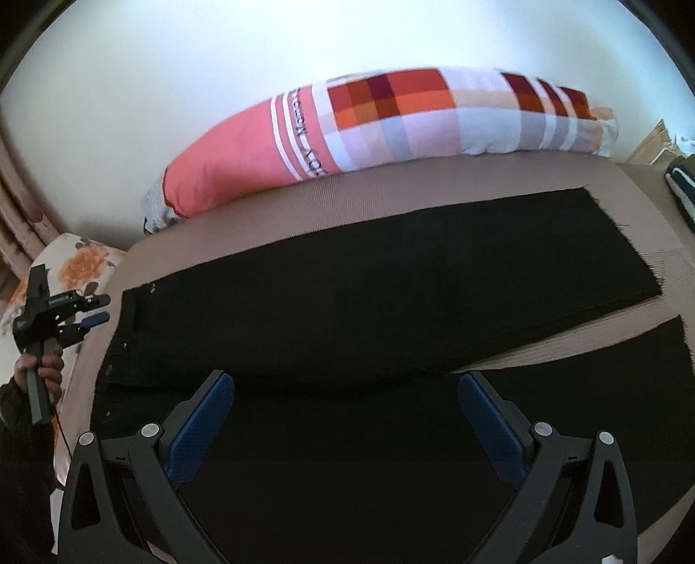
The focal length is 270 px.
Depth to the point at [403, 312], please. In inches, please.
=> Maybe 8.8 in.
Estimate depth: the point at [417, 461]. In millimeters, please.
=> Somewhere near 153 mm.
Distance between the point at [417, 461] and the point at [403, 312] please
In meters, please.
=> About 0.122 m, straight-line.
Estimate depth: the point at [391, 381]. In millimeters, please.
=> Estimated at 192 mm.
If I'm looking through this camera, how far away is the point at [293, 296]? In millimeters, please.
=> Looks like 268 mm.
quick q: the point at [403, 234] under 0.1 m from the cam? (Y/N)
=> N
